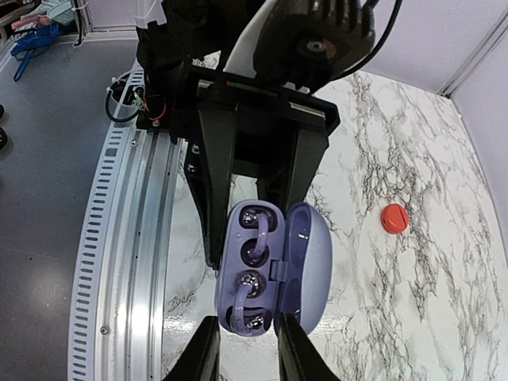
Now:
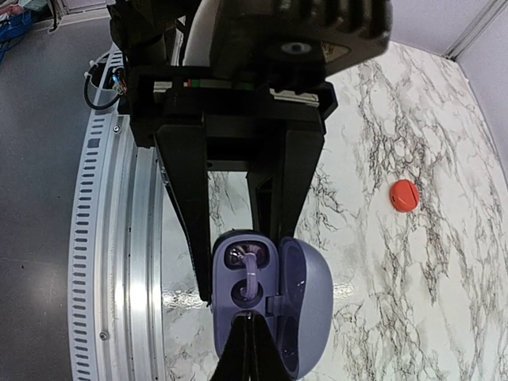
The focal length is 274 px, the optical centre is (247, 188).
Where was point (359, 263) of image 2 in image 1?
[350, 278]
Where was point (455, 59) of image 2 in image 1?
[449, 96]
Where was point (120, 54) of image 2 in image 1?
[141, 74]
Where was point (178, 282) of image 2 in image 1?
[181, 283]
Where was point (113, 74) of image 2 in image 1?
[134, 92]
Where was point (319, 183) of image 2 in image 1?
[316, 204]
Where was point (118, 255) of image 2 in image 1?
[126, 256]
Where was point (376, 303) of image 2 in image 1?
[366, 316]
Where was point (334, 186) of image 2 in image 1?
[329, 207]
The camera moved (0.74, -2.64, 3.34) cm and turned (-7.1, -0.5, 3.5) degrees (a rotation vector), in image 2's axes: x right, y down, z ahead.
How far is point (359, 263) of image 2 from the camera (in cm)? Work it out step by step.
Match in image 1: (350, 278)
Lens distortion: too large to triangulate
Depth by eye ≈ 33.4 cm
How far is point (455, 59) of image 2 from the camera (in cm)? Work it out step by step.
Match in image 1: (449, 96)
Lens distortion: too large to triangulate
Depth by eye ≈ 57.1 cm
